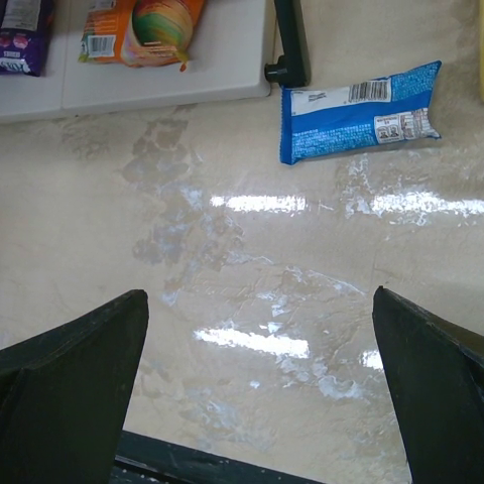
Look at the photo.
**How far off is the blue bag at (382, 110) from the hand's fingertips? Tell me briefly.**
Close to 0.195 m.

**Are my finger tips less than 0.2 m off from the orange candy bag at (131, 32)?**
No.

